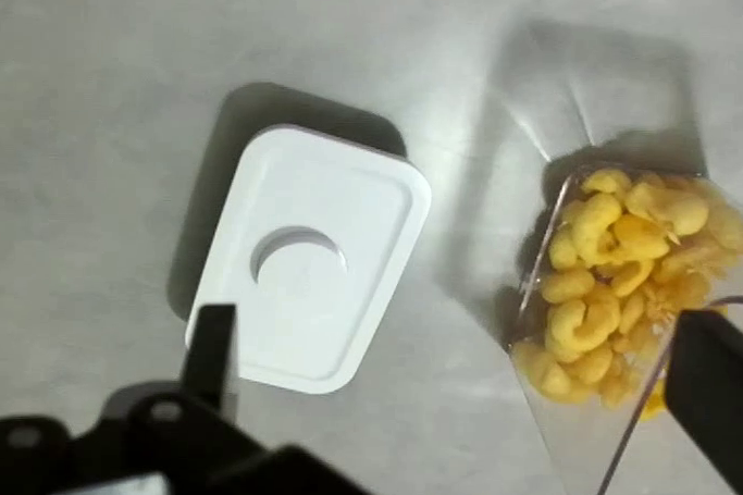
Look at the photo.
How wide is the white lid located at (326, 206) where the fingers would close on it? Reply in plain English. I'd put it at 10.5 centimetres.
